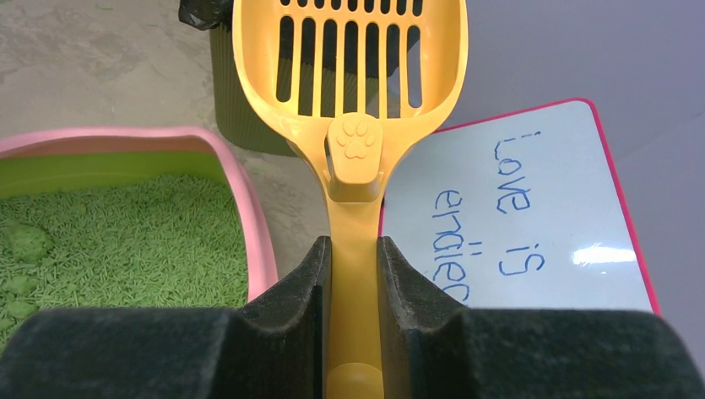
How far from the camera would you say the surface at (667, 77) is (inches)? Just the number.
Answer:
20.4
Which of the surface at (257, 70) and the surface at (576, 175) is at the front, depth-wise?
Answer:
surface at (257, 70)
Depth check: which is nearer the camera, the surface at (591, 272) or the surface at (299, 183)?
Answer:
surface at (591, 272)
